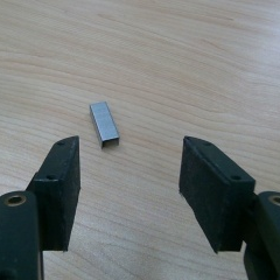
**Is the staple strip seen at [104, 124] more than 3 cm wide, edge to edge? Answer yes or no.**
No

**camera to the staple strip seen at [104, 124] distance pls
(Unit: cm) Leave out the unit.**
17.6

